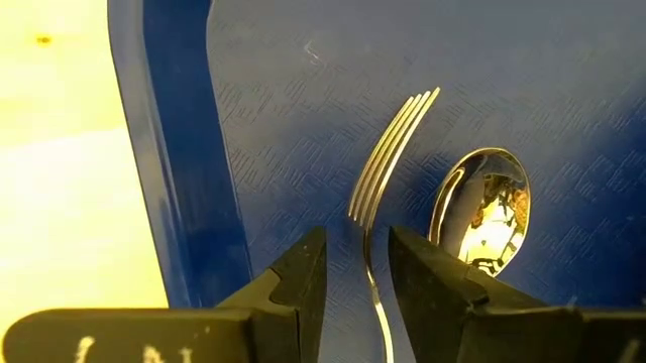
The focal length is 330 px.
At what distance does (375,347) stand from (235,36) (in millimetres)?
128

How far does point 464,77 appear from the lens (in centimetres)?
11.9

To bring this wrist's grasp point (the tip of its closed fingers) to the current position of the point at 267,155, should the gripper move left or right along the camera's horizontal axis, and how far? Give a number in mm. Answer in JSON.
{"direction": "left", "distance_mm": 31}

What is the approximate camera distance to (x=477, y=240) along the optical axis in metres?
0.102

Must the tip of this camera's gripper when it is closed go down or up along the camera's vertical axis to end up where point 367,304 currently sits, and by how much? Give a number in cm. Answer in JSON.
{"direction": "down", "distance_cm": 2.7}

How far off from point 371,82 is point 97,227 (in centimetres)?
11.2

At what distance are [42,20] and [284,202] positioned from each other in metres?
0.101

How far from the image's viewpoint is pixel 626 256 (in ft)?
0.425

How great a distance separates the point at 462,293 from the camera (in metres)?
0.061

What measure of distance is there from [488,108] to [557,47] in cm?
3.4

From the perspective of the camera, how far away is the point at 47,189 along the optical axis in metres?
0.114

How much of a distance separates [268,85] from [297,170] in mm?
32

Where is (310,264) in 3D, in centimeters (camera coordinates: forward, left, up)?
(7.5, 0.3, -1.8)

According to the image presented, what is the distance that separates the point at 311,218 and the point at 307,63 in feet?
0.183

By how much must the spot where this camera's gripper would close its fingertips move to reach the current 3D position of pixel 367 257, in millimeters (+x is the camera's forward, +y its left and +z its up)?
(14, -6, -9)

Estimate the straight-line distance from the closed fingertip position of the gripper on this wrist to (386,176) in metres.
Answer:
0.027

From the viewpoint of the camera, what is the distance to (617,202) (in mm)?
127

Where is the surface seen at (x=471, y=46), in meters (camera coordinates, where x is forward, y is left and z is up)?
(0.118, -0.053, 0.050)

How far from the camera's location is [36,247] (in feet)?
0.382

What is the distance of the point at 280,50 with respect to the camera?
0.375 ft

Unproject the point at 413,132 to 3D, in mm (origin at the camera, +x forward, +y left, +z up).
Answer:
(120, -32, 19)

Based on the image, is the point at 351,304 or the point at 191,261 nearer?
the point at 191,261

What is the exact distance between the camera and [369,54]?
116 millimetres
